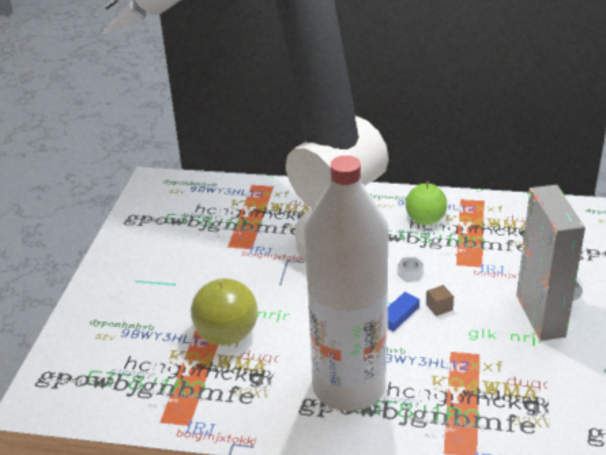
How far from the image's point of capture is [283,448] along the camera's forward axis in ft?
3.331

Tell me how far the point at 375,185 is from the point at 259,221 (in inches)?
7.61

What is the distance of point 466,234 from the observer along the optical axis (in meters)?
1.303

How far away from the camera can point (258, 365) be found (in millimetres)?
1117

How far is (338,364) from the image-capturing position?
3.315 ft

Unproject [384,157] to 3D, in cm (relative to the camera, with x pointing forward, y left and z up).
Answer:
(120.7, -10.8, 9.3)

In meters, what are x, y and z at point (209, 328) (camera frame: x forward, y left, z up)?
(1.105, 0.113, -0.122)

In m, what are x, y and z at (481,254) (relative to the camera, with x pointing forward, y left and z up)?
(1.268, -0.247, -0.037)

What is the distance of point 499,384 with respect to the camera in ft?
3.529

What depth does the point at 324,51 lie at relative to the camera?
110.2cm

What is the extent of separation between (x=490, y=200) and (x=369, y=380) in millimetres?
446

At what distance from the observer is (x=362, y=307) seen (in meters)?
0.960

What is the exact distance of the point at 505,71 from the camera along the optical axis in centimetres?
151.4

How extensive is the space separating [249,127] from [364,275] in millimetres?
789

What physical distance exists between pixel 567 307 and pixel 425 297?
18.7 centimetres

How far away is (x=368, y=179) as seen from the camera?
1.200 m
